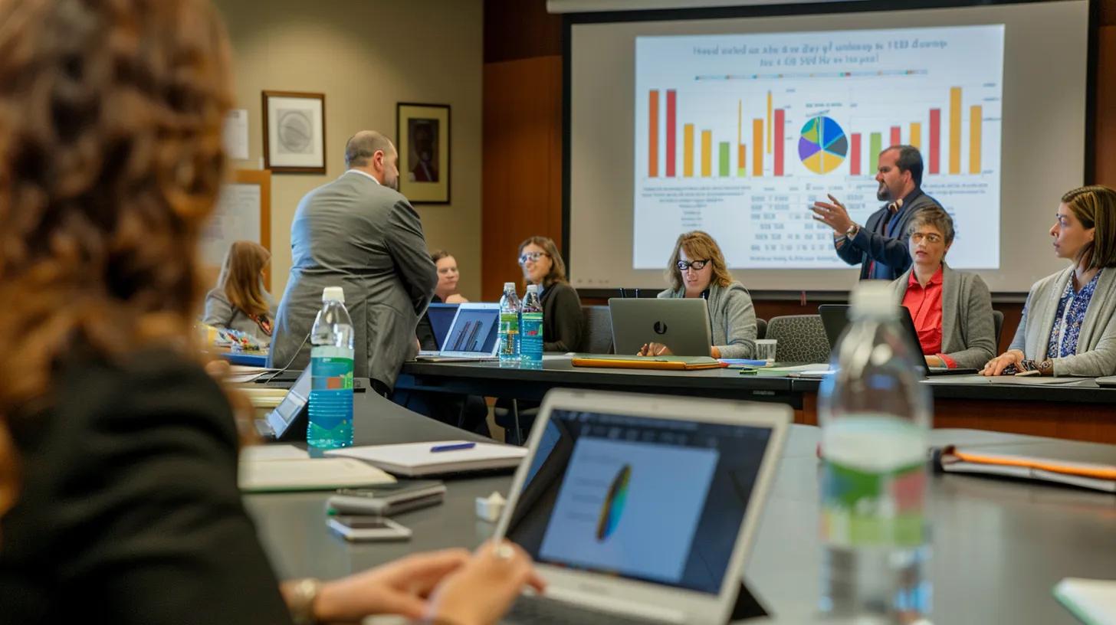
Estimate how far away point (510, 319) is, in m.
4.348
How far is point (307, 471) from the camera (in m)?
1.604
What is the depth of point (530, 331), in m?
4.227
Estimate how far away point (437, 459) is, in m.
1.716
